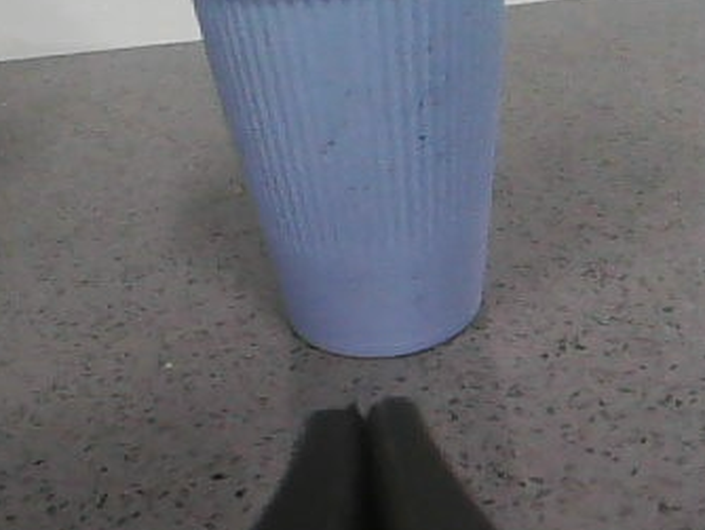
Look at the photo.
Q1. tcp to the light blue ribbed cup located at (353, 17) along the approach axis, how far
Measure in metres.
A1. 0.126 metres in the pointing direction.

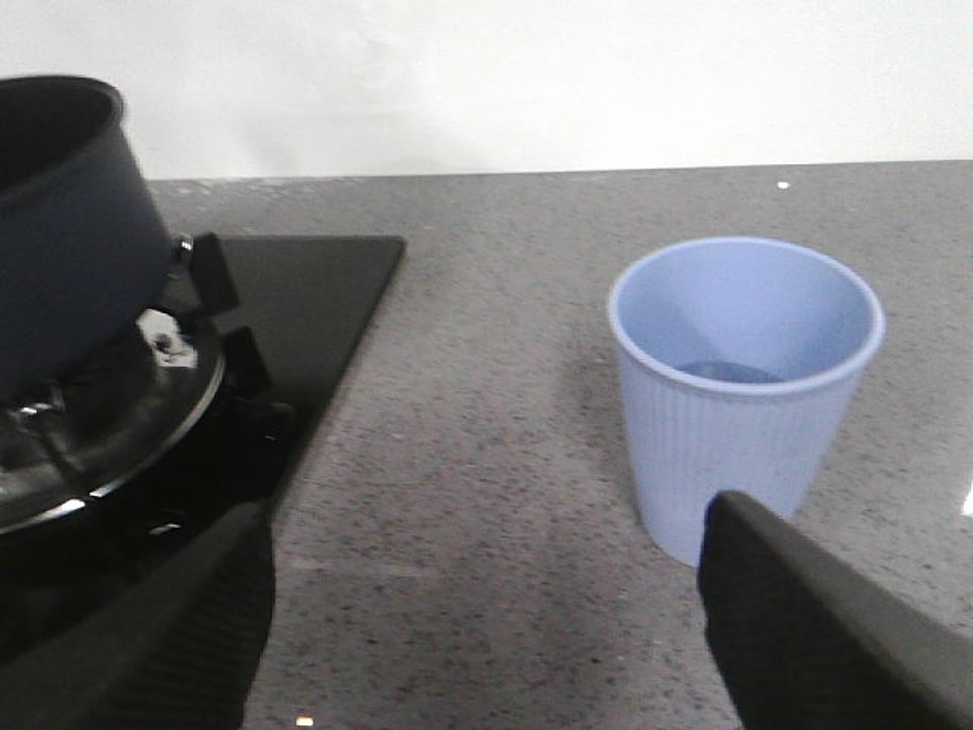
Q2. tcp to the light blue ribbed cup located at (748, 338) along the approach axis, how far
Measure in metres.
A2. 0.169 metres in the pointing direction.

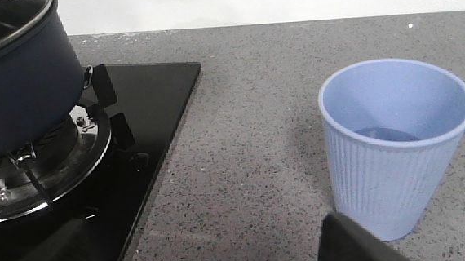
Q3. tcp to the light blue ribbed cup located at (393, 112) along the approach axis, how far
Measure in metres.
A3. 0.169 metres in the pointing direction.

